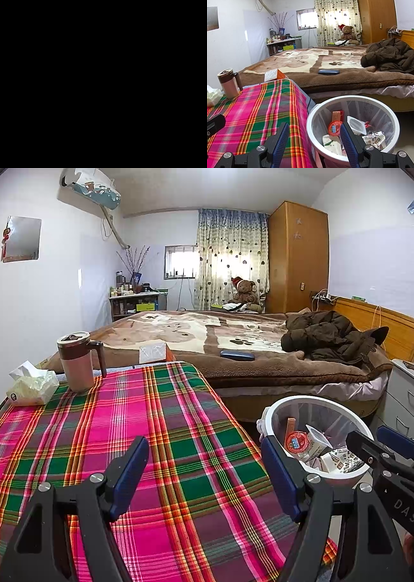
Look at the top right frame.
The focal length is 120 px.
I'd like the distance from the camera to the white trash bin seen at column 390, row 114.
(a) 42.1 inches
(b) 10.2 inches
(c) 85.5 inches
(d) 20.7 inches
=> (b)
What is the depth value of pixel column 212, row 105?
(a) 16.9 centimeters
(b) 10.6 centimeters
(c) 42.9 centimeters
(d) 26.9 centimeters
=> (c)
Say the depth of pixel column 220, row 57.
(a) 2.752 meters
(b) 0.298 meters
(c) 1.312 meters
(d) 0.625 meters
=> (c)
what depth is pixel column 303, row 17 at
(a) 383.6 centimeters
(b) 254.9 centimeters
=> (b)
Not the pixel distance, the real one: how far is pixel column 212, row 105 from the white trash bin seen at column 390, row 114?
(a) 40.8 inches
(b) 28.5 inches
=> (b)
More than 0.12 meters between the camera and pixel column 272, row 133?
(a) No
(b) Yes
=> (b)
